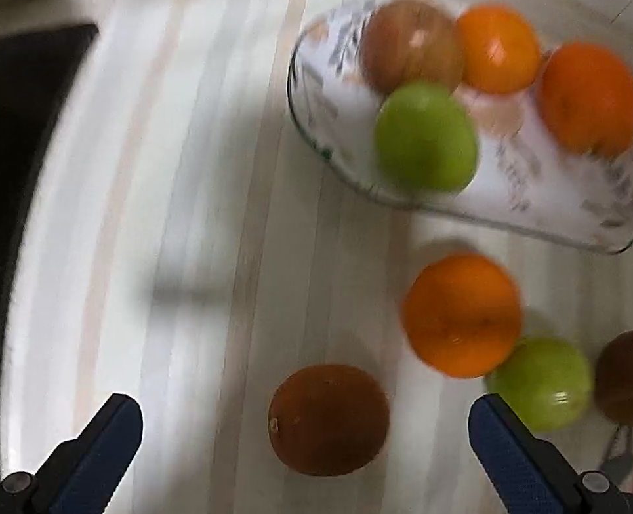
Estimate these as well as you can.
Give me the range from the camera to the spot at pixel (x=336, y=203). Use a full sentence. The distance between the lens and the spot at pixel (x=336, y=203) is 0.228 meters.
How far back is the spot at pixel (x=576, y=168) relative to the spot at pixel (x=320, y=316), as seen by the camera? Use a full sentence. From the camera, the spot at pixel (x=576, y=168) is more distant than the spot at pixel (x=320, y=316) by 0.034 meters.
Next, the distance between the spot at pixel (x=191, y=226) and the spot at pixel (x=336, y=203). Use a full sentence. A string stretched from the spot at pixel (x=191, y=226) to the spot at pixel (x=336, y=203) would measure 0.083 meters.
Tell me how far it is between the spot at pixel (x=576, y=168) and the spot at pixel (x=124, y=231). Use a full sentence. The 3D distance between the spot at pixel (x=576, y=168) and the spot at pixel (x=124, y=231) comes to 0.309 meters.
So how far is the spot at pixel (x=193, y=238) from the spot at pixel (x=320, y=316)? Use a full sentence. Going straight from the spot at pixel (x=193, y=238) to the spot at pixel (x=320, y=316) covers 0.082 meters.
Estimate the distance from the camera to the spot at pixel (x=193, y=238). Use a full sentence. The z-distance from the camera to the spot at pixel (x=193, y=238) is 0.216 meters.
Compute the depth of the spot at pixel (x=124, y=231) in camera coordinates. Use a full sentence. The camera is separated from the spot at pixel (x=124, y=231) by 0.213 meters.
